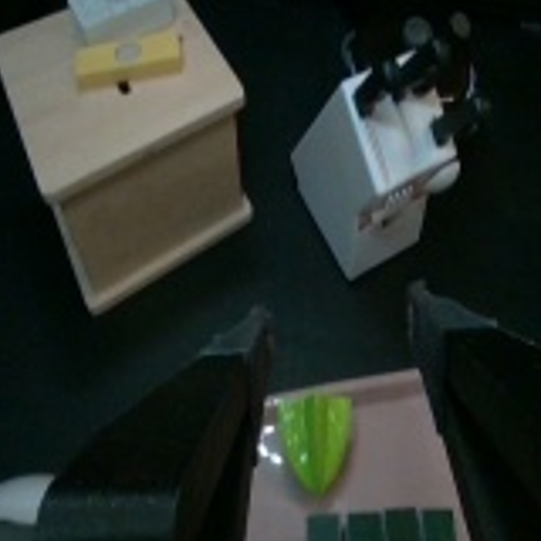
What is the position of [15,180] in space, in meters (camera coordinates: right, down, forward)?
(-0.228, -0.061, 0.503)

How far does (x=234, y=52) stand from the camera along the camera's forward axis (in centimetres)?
57.4

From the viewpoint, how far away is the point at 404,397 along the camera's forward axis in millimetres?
383

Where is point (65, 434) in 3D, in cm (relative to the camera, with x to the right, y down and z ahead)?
(-14.2, 8.6, 39.4)

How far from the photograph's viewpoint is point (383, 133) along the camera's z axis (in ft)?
1.156

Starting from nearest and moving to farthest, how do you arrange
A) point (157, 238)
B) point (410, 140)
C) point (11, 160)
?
point (410, 140) < point (157, 238) < point (11, 160)

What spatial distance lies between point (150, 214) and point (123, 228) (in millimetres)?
20

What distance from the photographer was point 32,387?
0.412 m

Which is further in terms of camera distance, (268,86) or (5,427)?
(268,86)

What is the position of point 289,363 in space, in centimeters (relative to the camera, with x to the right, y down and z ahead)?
(1.5, 5.3, 40.8)

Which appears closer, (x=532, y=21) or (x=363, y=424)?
(x=363, y=424)

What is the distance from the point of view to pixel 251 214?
0.473m

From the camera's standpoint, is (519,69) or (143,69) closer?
(143,69)

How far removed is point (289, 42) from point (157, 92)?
233mm

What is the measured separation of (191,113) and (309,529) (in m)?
0.221

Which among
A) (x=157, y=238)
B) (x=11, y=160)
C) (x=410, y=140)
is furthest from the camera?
(x=11, y=160)

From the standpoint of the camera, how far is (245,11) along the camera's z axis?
0.605 m

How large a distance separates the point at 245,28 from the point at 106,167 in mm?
288

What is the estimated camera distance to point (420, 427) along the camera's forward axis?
1.227ft

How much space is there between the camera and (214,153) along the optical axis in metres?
0.408

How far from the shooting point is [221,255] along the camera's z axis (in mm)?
455

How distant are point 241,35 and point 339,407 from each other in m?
0.358

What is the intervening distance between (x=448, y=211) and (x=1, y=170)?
407 millimetres
